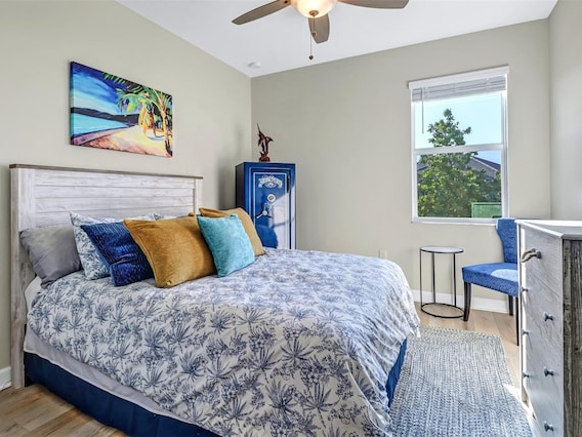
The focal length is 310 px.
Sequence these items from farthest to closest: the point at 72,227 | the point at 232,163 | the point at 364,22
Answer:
the point at 232,163
the point at 364,22
the point at 72,227

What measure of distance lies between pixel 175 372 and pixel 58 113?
206 cm

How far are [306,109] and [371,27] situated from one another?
1225 millimetres

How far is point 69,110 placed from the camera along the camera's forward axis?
7.59 feet

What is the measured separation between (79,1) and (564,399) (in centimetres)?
358

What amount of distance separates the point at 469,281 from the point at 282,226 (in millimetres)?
2006

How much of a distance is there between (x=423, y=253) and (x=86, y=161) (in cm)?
333

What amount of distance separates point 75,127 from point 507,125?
387 cm

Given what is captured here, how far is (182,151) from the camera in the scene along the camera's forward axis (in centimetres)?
330

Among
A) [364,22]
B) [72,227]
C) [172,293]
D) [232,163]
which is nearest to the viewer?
[172,293]

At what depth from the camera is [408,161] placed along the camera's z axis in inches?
138

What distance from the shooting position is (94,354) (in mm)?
1570

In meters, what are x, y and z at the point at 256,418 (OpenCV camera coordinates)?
(-0.13, 0.75, 1.18)

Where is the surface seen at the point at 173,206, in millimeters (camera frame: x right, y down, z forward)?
(-1154, -116, 3088)

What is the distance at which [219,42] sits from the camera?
3.34 metres

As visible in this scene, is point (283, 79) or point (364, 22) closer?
point (364, 22)

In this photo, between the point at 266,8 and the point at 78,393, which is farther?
the point at 266,8

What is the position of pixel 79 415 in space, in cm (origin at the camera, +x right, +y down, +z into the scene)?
(-114, 106, 169)

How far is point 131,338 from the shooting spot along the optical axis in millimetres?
1486

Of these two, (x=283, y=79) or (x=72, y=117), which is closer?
(x=72, y=117)

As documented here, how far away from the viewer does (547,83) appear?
293 centimetres

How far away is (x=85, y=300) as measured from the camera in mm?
1691

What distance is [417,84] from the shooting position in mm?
3415
